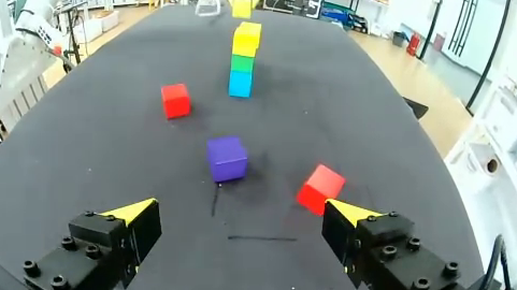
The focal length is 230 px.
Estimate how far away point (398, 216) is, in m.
0.069
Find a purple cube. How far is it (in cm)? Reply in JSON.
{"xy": [228, 157], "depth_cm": 19.7}
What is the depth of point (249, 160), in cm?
23.4
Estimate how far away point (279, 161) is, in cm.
23.7
